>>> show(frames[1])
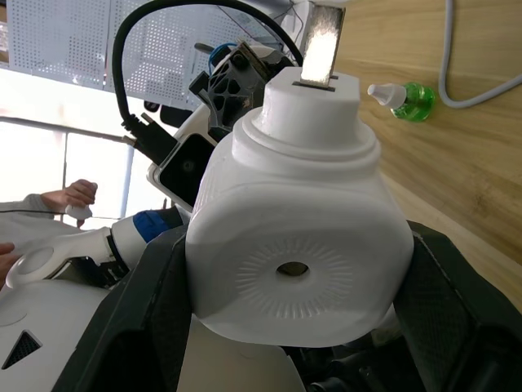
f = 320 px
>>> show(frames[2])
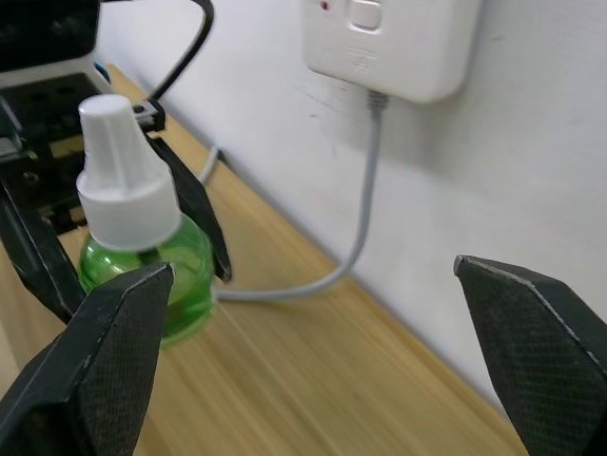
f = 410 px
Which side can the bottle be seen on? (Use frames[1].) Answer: right
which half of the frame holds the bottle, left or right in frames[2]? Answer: left
